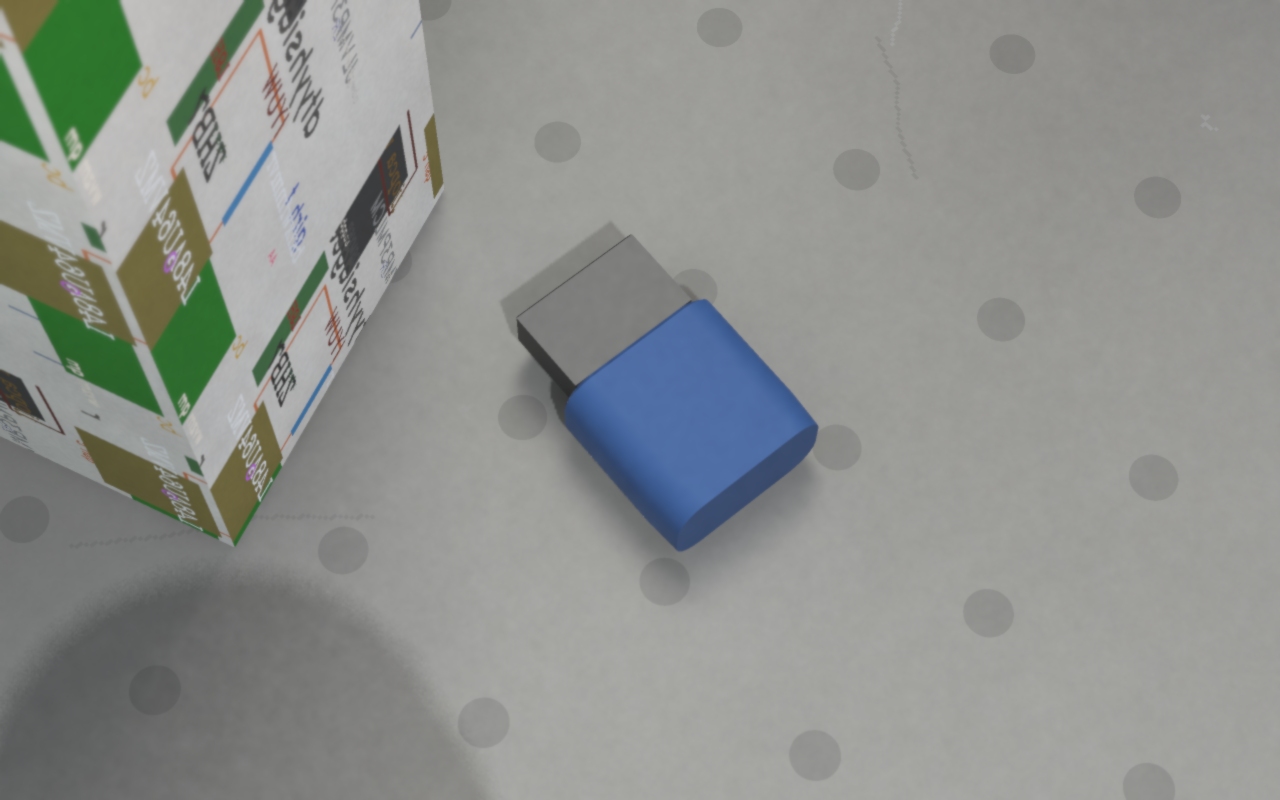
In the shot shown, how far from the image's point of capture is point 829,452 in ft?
1.14

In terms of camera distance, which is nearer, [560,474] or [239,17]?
[239,17]

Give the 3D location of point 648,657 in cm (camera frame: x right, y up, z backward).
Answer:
(0.1, -3.6, -33.5)

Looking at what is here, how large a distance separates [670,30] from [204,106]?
12.8 cm

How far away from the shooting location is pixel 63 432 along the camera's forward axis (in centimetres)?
32.7

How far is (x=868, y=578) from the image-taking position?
340 millimetres

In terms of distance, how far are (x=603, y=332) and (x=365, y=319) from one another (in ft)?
0.12

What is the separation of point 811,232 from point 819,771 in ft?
0.27

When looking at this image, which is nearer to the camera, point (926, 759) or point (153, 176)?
point (153, 176)

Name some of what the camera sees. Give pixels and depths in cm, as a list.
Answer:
- plug (665, 393): 33.4 cm

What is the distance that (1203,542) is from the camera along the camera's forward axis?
342 millimetres

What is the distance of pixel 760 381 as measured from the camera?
0.34 metres

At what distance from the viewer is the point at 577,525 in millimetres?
342

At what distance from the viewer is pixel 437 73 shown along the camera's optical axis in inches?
14.61

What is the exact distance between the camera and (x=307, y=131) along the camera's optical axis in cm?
29.5

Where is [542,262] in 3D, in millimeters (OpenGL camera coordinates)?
(-15, 21, -359)

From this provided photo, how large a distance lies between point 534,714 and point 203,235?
0.297 ft
